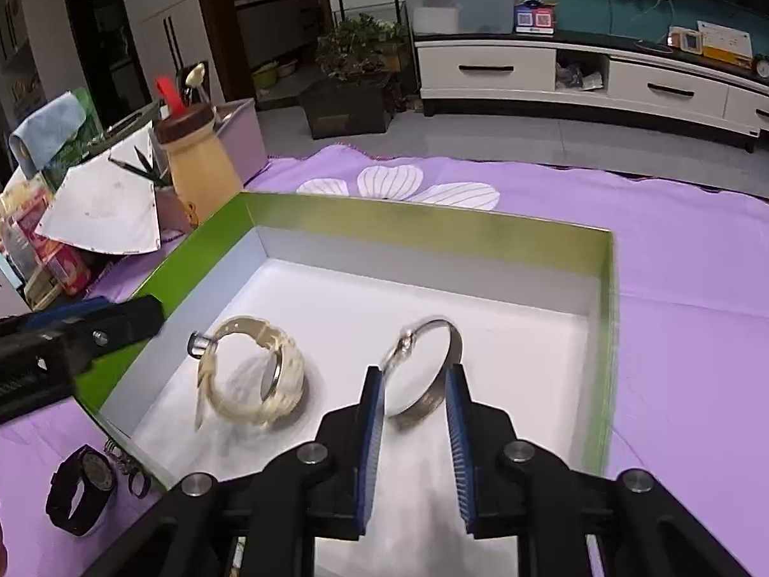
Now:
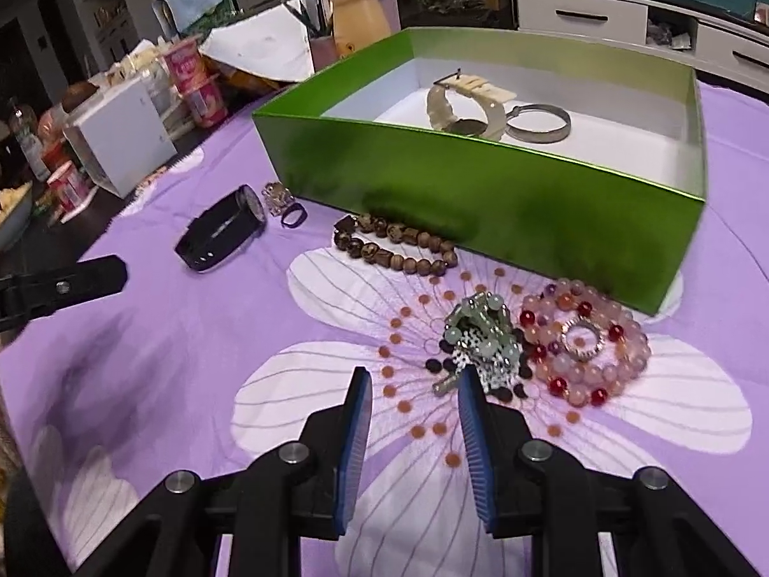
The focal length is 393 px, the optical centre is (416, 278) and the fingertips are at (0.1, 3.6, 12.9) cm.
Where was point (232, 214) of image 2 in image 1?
[83, 482]
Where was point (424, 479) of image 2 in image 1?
out of view
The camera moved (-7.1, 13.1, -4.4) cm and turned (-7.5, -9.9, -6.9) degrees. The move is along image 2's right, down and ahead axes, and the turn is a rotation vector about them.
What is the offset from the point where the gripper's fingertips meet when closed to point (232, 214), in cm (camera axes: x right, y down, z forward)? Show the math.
In image 1: (83, 482)
Lens distortion: too large to triangulate
Estimated depth ≈ 24.6 cm
Right of the camera ≈ -12.6 cm
Down from the camera ≈ -4.4 cm
From the fingertips = (right, down, depth) − fingertips = (-12.6, -4.4, 24.6) − (0.1, 3.6, 12.9) = (-12.7, -8.0, 11.7) cm
Between the fingers? no
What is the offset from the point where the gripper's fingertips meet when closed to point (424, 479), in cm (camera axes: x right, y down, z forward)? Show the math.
In image 1: out of view, so can't triangulate
Estimated depth ≈ 14.4 cm
Right of the camera ≈ 0.3 cm
Down from the camera ≈ 8.1 cm
From the fingertips = (right, down, depth) − fingertips = (0.3, 8.1, 14.4) − (0.1, 3.6, 12.9) = (0.2, 4.5, 1.5) cm
Between the fingers? no
